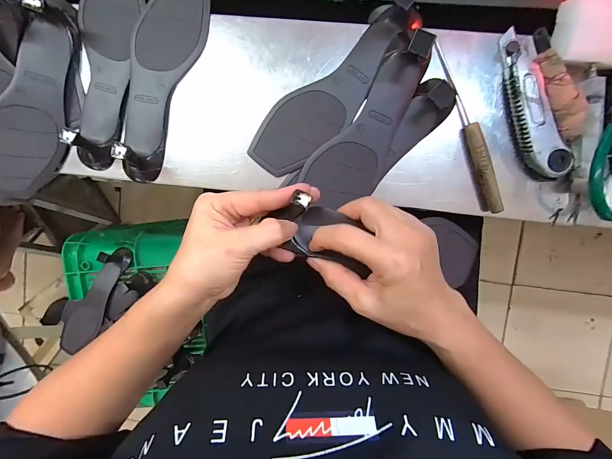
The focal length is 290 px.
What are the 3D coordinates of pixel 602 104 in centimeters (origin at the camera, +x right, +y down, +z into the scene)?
(30.3, -12.8, 29.6)

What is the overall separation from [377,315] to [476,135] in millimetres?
231

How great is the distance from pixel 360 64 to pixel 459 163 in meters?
0.157

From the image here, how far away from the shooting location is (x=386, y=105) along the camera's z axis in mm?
316

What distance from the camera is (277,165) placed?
33.7cm

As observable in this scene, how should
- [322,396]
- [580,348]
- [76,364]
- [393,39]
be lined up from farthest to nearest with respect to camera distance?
[580,348], [393,39], [76,364], [322,396]

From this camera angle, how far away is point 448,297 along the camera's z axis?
0.800ft

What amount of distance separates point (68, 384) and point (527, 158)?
49.7 centimetres

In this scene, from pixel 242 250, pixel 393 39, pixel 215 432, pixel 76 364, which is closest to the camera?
pixel 215 432

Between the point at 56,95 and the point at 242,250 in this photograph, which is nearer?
the point at 242,250

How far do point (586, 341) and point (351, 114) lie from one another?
58.95 inches

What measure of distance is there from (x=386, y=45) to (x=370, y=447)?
358 mm

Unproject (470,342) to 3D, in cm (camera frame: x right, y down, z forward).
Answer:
(13.8, 9.5, 24.6)

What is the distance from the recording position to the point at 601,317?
44.03 inches

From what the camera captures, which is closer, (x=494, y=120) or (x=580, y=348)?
(x=494, y=120)

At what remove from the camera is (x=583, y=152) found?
0.308 metres

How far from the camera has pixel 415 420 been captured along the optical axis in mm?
181

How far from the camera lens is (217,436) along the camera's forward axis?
17.1cm

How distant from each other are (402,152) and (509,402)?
0.838 ft

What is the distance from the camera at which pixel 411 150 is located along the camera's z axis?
1.084 ft

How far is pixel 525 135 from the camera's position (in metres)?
0.314

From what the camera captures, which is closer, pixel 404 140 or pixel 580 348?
pixel 404 140

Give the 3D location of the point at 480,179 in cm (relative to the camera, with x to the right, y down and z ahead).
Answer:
(19.4, -5.6, 32.3)
